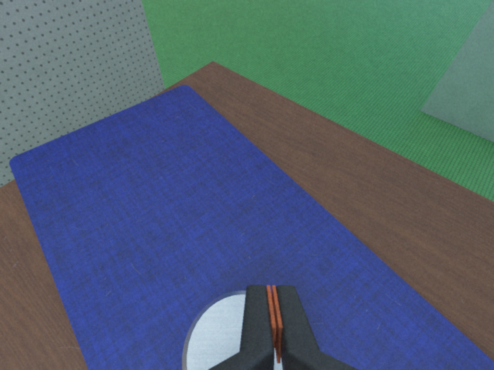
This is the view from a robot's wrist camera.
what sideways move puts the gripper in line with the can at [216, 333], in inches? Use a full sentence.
To line the gripper up with the can at [216, 333], it needs to move 1.2 inches left.

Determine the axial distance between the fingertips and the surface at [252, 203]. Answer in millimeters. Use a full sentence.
Counting only the direction the gripper points, the surface at [252, 203] is ahead of the jaw tips by 201 millimeters.

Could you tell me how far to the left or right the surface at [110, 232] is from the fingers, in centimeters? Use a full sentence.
The left-right offset of the surface at [110, 232] with respect to the end effector is 14.6 centimeters left.

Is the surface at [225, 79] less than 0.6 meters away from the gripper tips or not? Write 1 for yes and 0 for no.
1

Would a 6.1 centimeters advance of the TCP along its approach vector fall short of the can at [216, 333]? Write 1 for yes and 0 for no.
1

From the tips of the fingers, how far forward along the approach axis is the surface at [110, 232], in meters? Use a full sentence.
The along-axis distance from the fingertips to the surface at [110, 232] works out to 0.175 meters.

